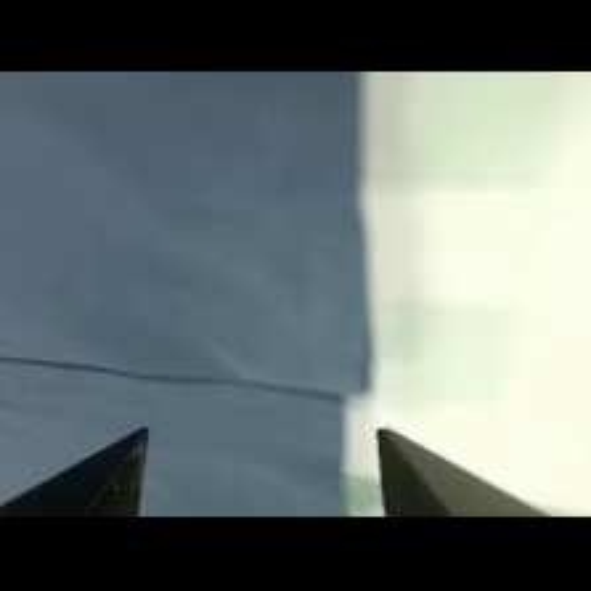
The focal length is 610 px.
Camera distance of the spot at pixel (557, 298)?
8.1 inches
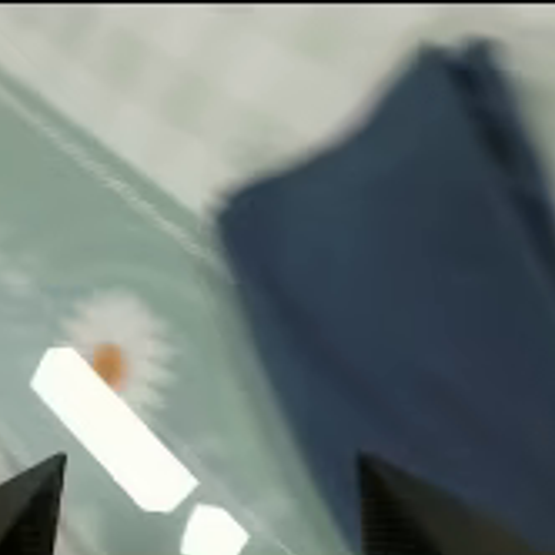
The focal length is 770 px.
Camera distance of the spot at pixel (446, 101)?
16.0 inches
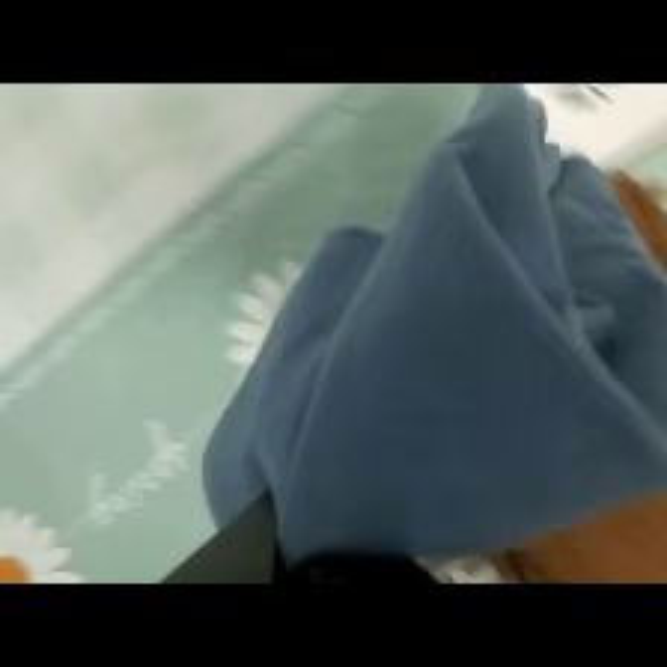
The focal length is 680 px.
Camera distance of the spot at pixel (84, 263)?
20.3 inches
